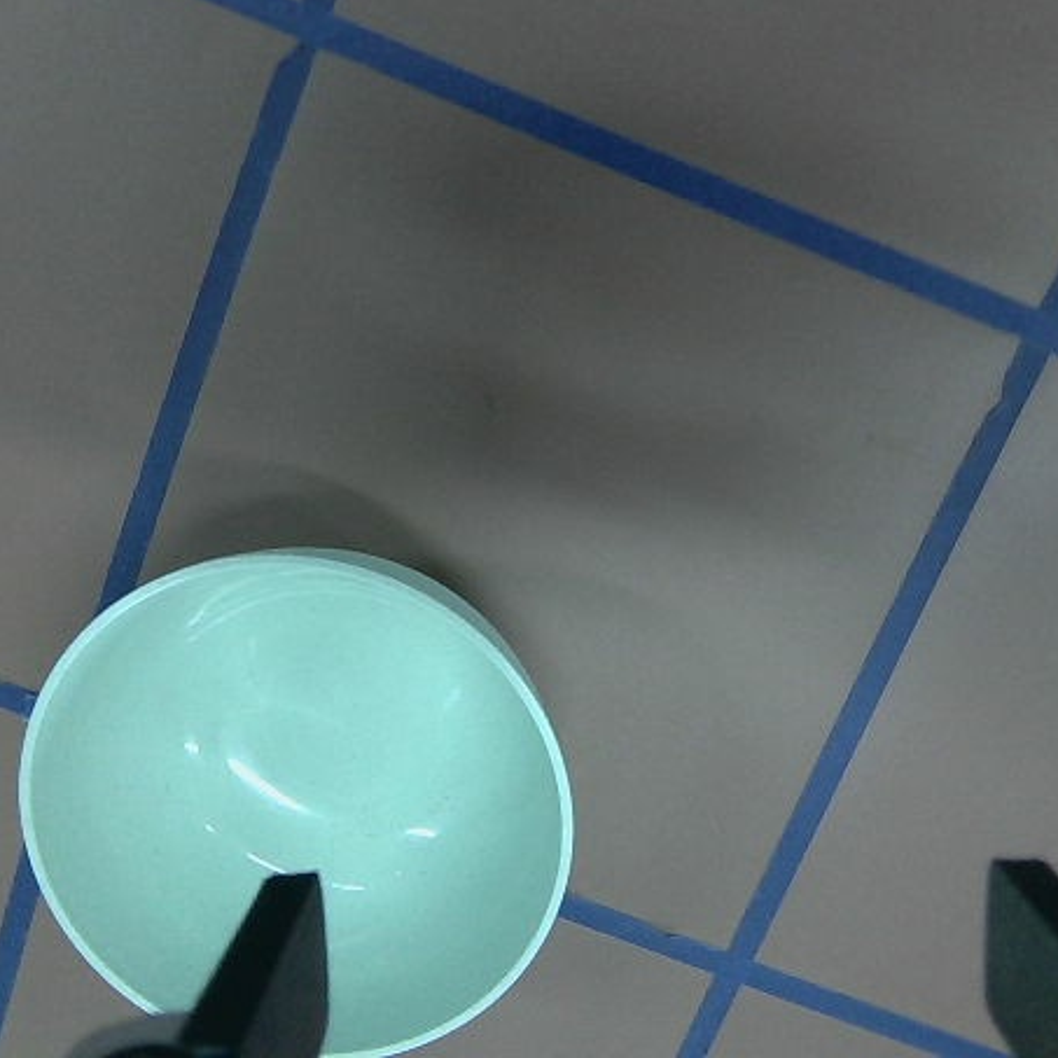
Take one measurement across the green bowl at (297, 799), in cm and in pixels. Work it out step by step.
True size ≈ 15.1 cm
Edges: (30, 723), (570, 865)
Apparent size = √((570 − 30)² + (865 − 723)²) = 558 px
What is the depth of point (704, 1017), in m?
0.378
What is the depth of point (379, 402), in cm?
33.2
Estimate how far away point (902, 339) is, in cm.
32.9
